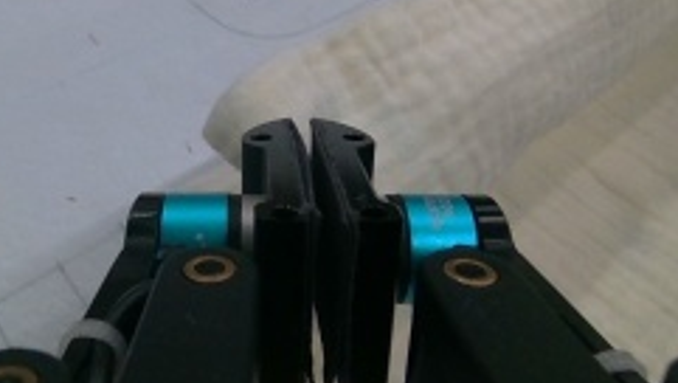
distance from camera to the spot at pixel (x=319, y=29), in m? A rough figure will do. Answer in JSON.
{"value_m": 0.23}
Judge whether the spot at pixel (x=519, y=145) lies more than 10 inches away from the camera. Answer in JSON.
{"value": false}
